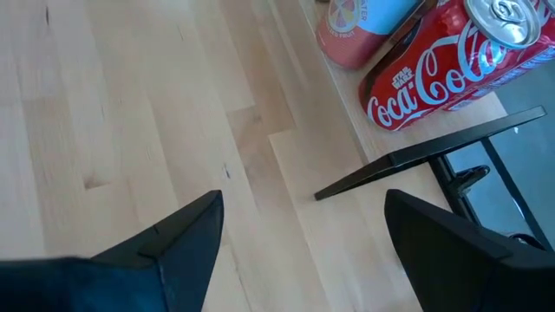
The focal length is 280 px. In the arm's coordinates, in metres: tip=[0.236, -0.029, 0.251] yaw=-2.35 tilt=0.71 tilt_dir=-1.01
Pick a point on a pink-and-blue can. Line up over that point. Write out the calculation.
Pink-and-blue can: pixel (360, 22)
Where the gripper would land: (244, 236)
Error right in the image ≈ 0.068 m
Error up in the image ≈ 0.156 m
Image right, in the arm's axes = (cos(yaw), sin(yaw)) = (cos(-2.35), sin(-2.35)) = (-0.703, -0.711)
Image up, in the arm's axes = (-sin(yaw), cos(yaw)) = (0.711, -0.703)
Move = error right × image right + error up × image up = 0.068 × (-0.703, -0.711) + 0.156 × (0.711, -0.703) = (0.063, -0.158) m
Target = tip + move = (0.236, -0.029) + (0.063, -0.158) = (0.299, -0.187) m
Distance to move = √(0.063² + (-0.158)²) = 0.170 m
Lined up before moving (within 0.02 m)? 0.170 ≥ 0.02, so no
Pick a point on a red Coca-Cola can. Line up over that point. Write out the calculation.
Red Coca-Cola can: pixel (442, 64)
Where the gripper would land: (244, 236)
Error right in the image ≈ 0.105 m
Error up in the image ≈ 0.098 m
Image right, in the arm's axes = (cos(yaw), sin(yaw)) = (cos(-2.35), sin(-2.35)) = (-0.703, -0.711)
Image up, in the arm's axes = (-sin(yaw), cos(yaw)) = (0.711, -0.703)
Move = error right × image right + error up × image up = 0.105 × (-0.703, -0.711) + 0.098 × (0.711, -0.703) = (-0.004, -0.144) m
Target = tip + move = (0.236, -0.029) + (-0.004, -0.144) = (0.232, -0.173) m
Distance to move = √((-0.004)² + (-0.144)²) = 0.144 m
Lined up before moving (within 0.02 m)? 0.144 ≥ 0.02, so no
